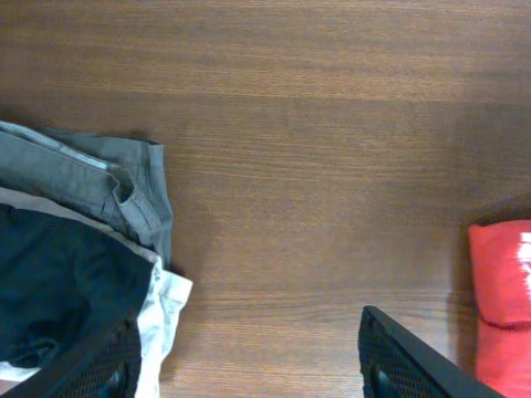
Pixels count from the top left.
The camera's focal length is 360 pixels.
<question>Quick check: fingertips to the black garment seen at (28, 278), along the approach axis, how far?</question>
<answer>~18.5 cm.</answer>
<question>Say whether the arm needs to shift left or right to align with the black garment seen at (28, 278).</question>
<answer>Left.</answer>
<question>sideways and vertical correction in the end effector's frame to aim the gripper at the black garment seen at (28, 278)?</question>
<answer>20.1 cm left, 13.2 cm down.</answer>
